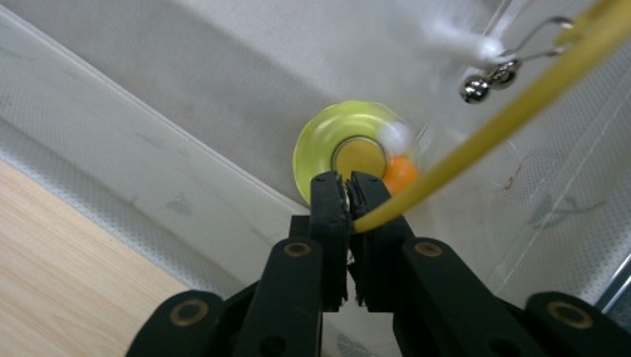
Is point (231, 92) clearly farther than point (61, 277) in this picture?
No

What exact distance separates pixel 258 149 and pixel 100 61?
15.4cm

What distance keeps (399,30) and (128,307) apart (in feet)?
1.10

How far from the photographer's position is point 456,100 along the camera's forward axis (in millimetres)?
262

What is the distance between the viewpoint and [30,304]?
0.967 feet

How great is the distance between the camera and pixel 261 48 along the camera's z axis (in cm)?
26.6

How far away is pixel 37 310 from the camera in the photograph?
29.5 cm

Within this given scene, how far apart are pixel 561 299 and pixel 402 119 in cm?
21.5

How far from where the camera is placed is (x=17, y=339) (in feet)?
0.98

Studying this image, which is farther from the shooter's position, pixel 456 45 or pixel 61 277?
pixel 61 277

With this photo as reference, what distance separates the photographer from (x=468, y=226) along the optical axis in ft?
0.85

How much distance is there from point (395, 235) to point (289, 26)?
0.23 metres

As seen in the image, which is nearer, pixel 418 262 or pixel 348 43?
pixel 418 262

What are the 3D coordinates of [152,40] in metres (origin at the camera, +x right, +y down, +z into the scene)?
(-0.136, -0.115, 0.270)

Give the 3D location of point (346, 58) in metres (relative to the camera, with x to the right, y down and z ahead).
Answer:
(0.025, -0.098, 0.264)

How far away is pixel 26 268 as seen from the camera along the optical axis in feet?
0.96

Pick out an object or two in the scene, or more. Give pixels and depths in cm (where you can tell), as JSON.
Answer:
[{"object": "thin yellow rod", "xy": [475, 137]}, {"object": "round yellow-green disc", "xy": [328, 146]}, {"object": "metal clasp", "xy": [487, 82], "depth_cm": 25.9}, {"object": "small orange ball", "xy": [404, 176]}, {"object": "white fabric bin", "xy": [186, 82], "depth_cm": 27.0}]

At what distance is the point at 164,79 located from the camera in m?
0.27
